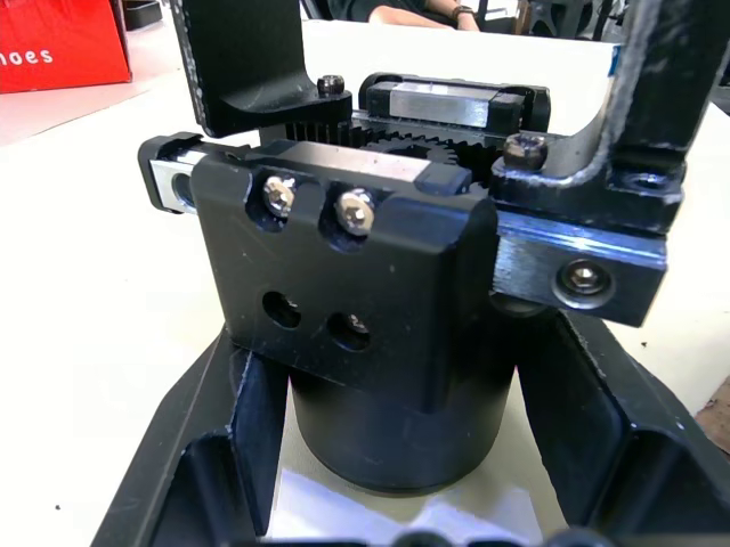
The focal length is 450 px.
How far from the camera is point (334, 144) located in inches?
3.02

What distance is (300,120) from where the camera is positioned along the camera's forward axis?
76mm

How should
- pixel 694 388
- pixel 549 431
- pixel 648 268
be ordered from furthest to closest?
pixel 694 388, pixel 549 431, pixel 648 268

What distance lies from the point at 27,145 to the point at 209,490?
0.837ft

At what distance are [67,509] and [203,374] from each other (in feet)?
0.161

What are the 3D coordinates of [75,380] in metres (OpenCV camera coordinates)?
(-0.072, 0.027, 0.111)

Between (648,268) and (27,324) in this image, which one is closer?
(648,268)

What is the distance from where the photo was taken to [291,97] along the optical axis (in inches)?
3.01

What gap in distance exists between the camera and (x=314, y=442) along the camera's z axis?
0.085 metres

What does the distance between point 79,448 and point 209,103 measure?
0.080m

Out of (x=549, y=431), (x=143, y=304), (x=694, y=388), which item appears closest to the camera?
(x=549, y=431)

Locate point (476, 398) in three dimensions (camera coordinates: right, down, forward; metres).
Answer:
(0.017, 0.019, 0.069)

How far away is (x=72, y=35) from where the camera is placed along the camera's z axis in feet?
0.974

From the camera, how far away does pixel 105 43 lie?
1.014 feet

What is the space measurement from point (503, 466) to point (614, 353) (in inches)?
1.63

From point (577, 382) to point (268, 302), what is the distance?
0.148 feet

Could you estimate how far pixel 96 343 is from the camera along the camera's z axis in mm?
120

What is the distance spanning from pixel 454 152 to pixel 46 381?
0.363 feet

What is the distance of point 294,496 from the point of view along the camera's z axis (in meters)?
0.089

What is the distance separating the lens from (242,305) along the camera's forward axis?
61 mm

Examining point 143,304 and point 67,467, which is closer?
point 67,467

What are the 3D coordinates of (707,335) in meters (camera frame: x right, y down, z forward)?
(0.096, 0.018, 0.125)

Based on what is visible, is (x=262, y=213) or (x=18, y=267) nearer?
(x=262, y=213)
